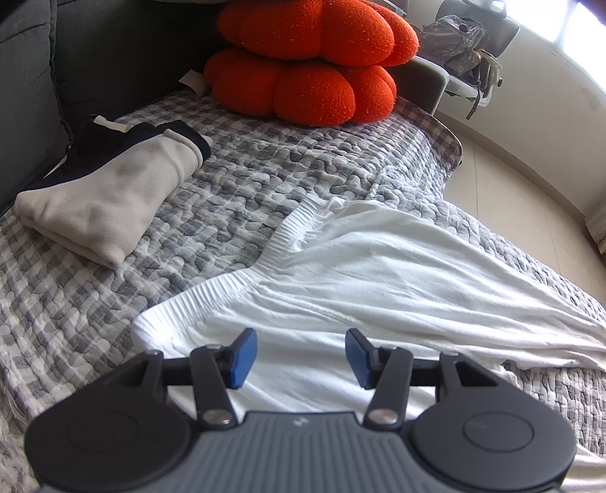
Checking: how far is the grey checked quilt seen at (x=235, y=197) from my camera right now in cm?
29.1 centimetres
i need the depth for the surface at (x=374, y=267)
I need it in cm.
23.3 centimetres
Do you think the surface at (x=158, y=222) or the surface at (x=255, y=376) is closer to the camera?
the surface at (x=255, y=376)
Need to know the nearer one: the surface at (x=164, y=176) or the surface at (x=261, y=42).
the surface at (x=164, y=176)
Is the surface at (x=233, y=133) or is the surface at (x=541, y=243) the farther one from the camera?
the surface at (x=541, y=243)
